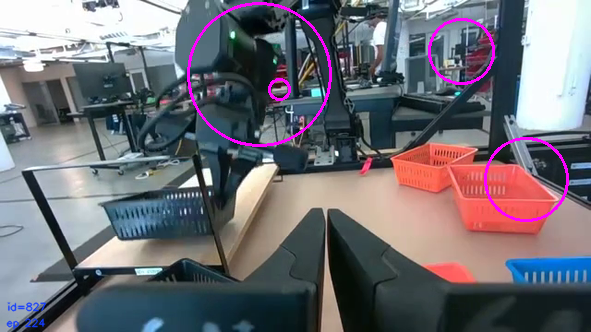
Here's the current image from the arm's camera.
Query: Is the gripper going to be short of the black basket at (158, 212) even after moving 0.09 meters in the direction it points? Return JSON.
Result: {"answer": true}
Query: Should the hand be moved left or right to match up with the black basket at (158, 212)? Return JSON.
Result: {"answer": "left"}
